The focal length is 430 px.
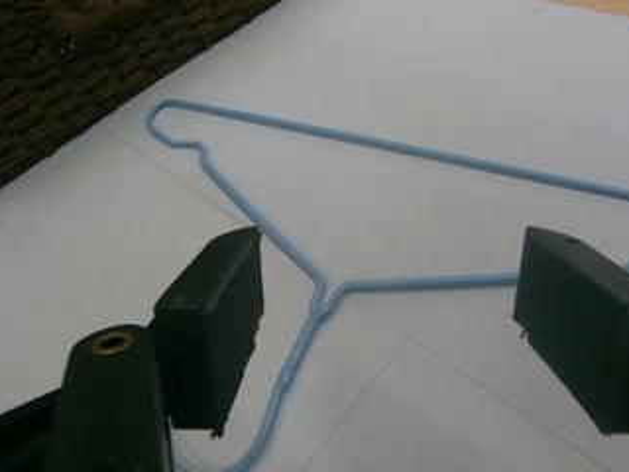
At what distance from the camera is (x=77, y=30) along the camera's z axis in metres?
0.295

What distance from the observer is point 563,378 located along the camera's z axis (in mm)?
80

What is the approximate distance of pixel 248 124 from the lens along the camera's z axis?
11.81 inches

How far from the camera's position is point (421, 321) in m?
0.188

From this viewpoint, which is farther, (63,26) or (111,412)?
(63,26)

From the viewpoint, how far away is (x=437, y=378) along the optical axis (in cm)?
17.1

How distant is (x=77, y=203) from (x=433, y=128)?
231 mm

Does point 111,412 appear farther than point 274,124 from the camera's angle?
No

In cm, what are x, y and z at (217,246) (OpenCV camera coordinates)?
(-2.1, 0.2, 9.5)

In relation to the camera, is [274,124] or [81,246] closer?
[81,246]

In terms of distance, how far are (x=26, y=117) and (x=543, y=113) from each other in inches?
13.23

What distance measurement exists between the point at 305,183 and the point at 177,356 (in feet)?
0.621

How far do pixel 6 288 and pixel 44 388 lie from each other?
0.251 feet

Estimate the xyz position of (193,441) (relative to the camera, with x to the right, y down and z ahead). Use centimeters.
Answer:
(-4.9, 8.3, 17.7)

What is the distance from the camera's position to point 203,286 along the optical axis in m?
0.078

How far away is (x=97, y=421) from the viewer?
55 mm

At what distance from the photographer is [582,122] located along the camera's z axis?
24.0 cm
